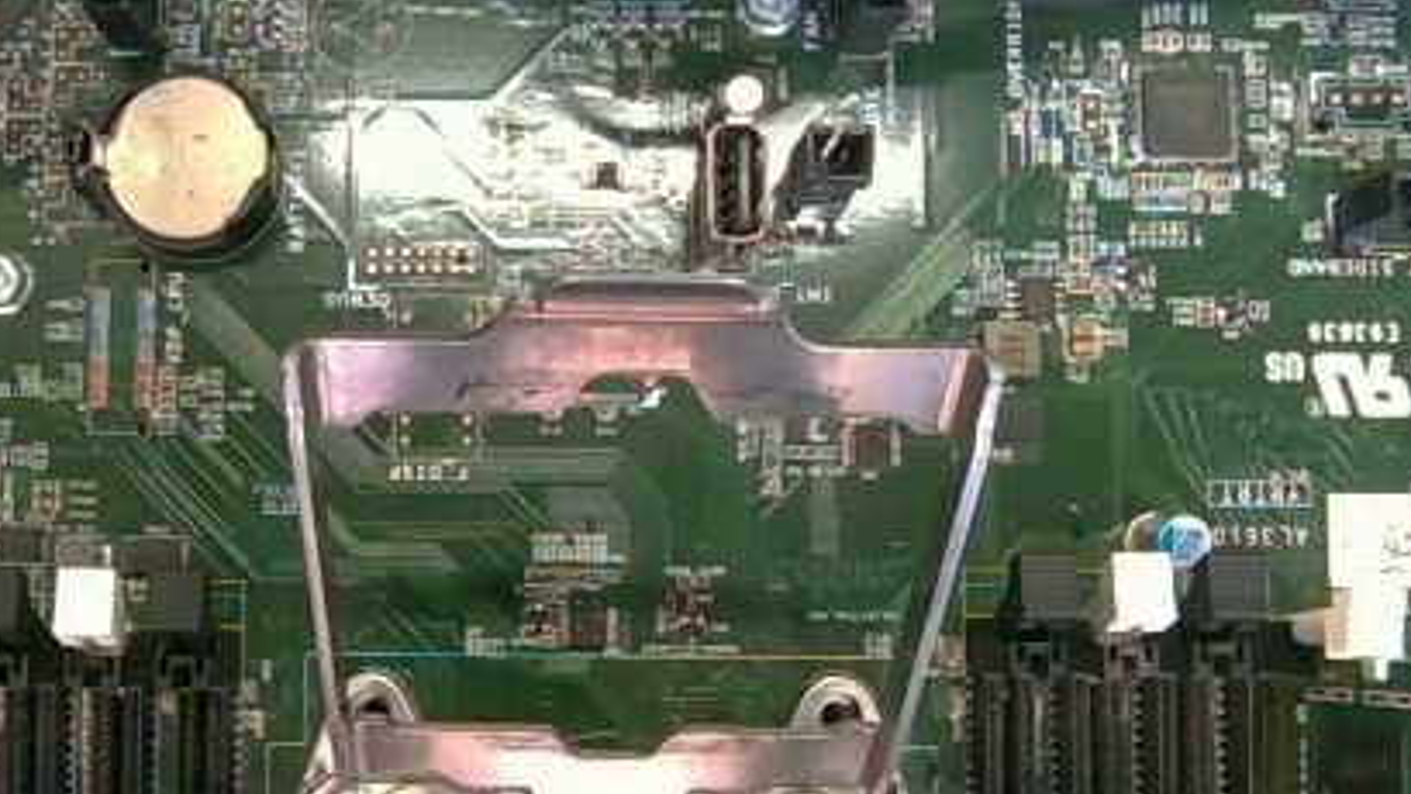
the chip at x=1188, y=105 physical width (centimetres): 1.1
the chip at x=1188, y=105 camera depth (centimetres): 16.7
